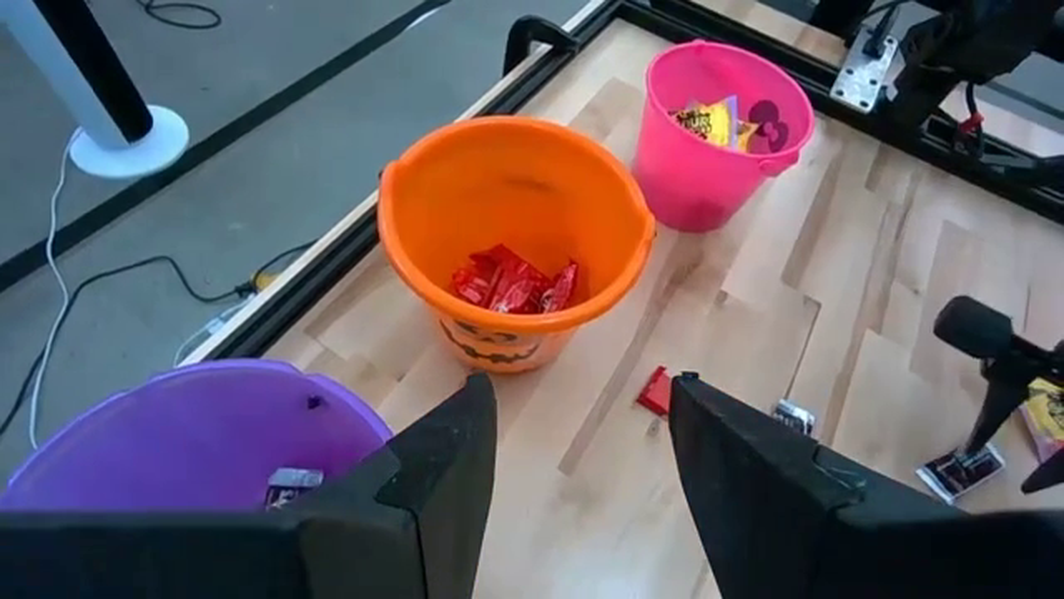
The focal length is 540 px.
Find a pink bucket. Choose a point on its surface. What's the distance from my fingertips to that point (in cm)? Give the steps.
Where the fingertips would meet: at (586, 399), depth ≈ 11.0 cm
Pink bucket: at (700, 177), depth ≈ 44.7 cm
Ahead = object depth - fingertip depth = 44.7 - 11.0 = 33.7 cm
Right of the fingertips ≈ 12.6 cm
Down from the fingertips ≈ -12.5 cm
Distance = √(ahead² + right² + down²) = √(33.7² + 12.6² + (-12.5)²) = 38.1 cm
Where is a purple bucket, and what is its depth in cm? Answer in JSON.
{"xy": [183, 443], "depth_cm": 27.9}
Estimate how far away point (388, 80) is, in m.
1.818
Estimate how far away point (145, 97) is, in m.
1.650
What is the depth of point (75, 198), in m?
1.431
